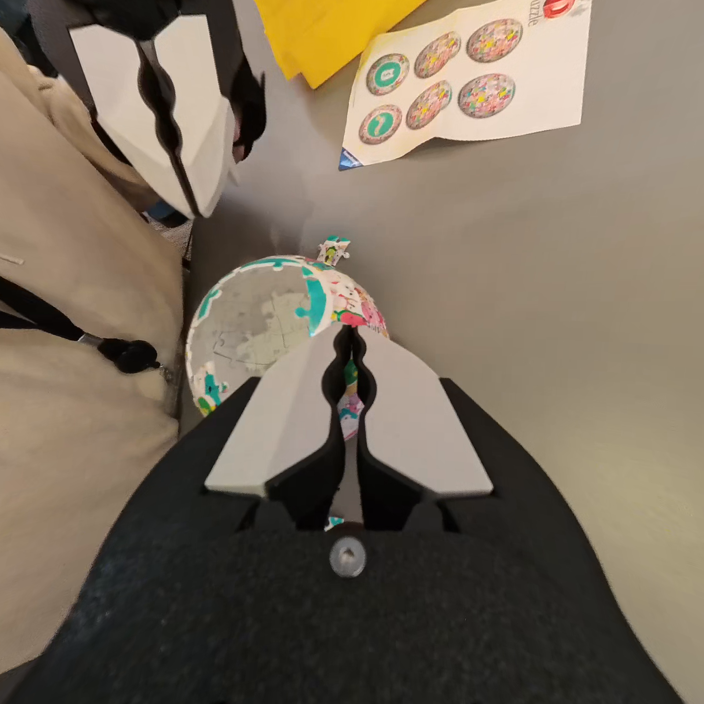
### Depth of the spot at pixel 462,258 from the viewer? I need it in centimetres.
23.9 cm.

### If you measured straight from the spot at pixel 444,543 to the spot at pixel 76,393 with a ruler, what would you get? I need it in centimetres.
29.2 cm.

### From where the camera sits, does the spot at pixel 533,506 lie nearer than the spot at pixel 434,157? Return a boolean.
True

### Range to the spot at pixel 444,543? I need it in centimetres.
5.1 cm.

